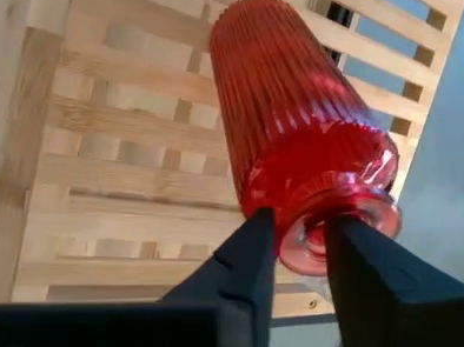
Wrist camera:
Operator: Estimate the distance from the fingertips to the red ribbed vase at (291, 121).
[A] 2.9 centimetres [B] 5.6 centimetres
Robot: A
